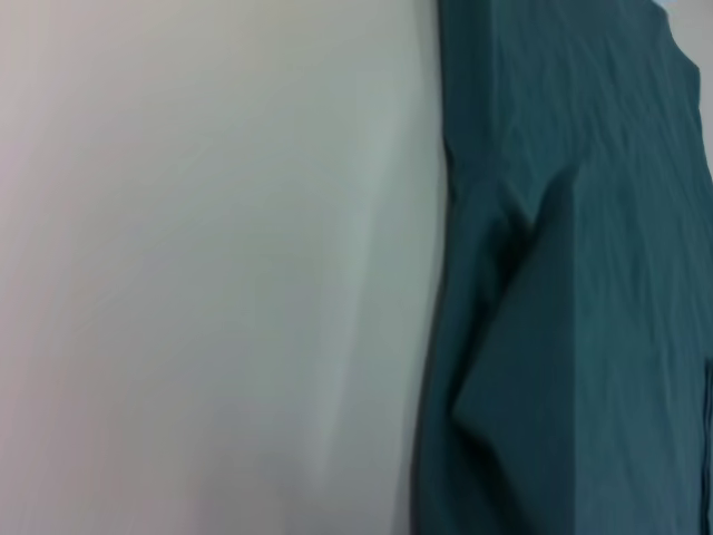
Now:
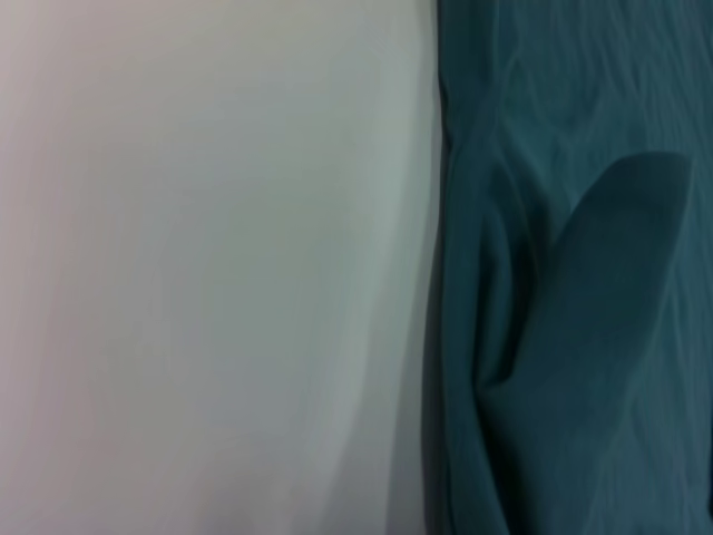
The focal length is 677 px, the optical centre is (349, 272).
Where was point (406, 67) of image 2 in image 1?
[416, 132]
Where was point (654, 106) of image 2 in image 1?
[643, 166]
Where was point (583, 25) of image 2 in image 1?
[575, 92]
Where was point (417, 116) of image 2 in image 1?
[426, 175]
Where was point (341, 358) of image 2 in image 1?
[359, 388]
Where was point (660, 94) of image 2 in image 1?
[648, 155]
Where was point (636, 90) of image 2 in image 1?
[625, 152]
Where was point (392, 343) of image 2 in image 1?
[404, 377]
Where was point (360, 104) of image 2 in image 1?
[377, 165]
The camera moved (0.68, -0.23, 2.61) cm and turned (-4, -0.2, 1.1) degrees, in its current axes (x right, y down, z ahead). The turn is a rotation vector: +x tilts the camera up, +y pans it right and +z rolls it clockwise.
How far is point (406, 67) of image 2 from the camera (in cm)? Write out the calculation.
In image 1: (416, 132)
Lens distortion: small
Corrected for the turn = (416, 132) rotated by (4, 0.2, -1.1) degrees = (416, 81)
Disparity in y = 81 - 67 = 14 px
Pixels from centre = 81 - 272 = -191 px
Depth = (focal length × move down - pixels from centre × move ahead) / disparity = (677 × (-0.23) - (-191) × 2.61) / 14 = (-155.71 - (-498.51)) / 14 = 342.8 / 14 = 24.5 cm
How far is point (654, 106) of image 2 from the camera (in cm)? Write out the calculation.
In image 1: (643, 166)
Lens distortion: small
Corrected for the turn = (643, 166) rotated by (4, 0.2, -1.1) degrees = (647, 111)
Disparity in x = 647 - 654 = -7 px, too small to triangulate
Depth ≈ 49.3 cm
